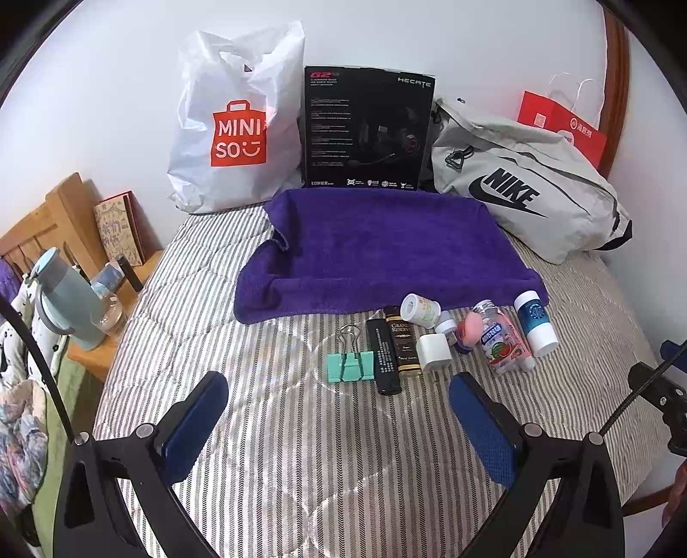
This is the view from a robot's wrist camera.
I'd like to know which is nearer the camera: the black box at x=367, y=128 or the green binder clip at x=349, y=365.
A: the black box
B: the green binder clip
=> B
how far apart the black lighter at x=385, y=358 and the white charger plug at x=434, y=352
A: 45 millimeters
B: 8 millimeters
C: 15 millimeters
D: 26 millimeters
=> A
So how far away from us is the small white jar at x=421, y=309 in this picture?
A: 344 millimeters
B: 245 millimeters
C: 678 millimeters
D: 483 millimeters
=> B
